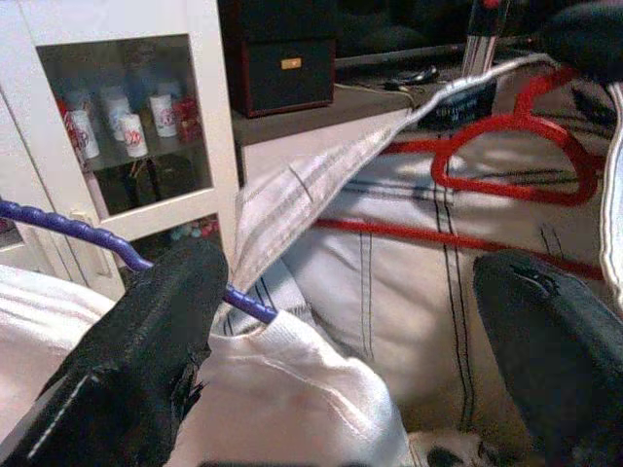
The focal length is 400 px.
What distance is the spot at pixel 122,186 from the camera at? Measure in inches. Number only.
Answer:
30.9
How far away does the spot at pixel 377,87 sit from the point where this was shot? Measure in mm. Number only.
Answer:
1105
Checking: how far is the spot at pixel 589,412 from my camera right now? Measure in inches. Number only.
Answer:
2.4
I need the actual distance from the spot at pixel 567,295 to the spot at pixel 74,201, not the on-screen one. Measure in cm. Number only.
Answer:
78.4
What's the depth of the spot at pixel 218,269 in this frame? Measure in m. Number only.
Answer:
0.095
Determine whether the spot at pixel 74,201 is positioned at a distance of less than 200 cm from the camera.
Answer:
Yes.
